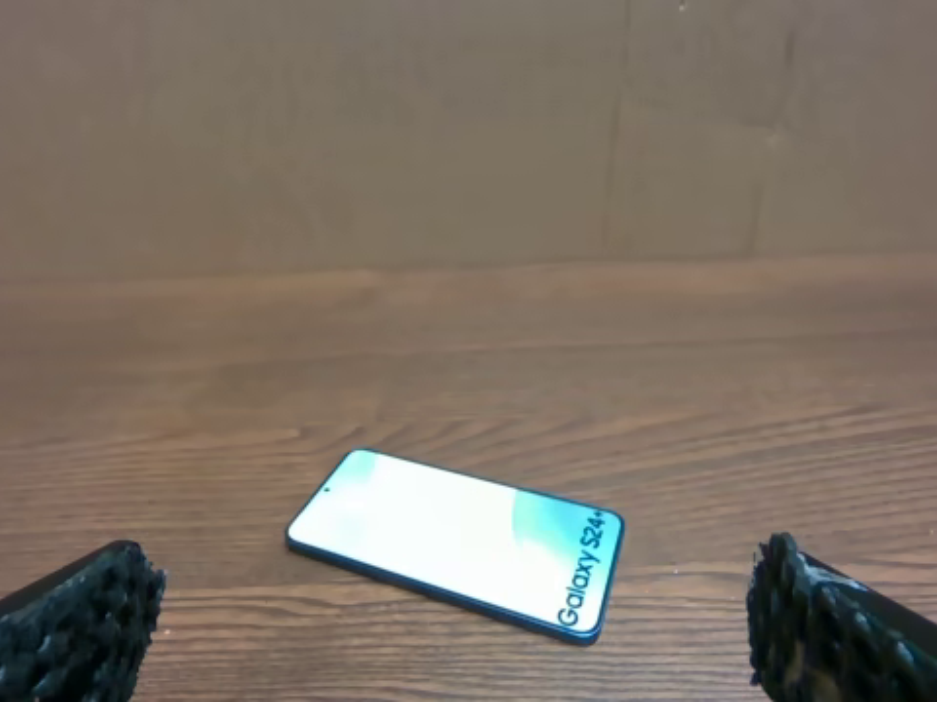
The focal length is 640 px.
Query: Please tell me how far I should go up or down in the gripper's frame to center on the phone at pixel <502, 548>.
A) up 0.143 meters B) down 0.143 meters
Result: B
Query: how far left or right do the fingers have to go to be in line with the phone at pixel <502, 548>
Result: right 0.019 meters
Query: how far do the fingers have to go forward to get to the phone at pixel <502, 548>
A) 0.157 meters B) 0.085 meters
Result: A
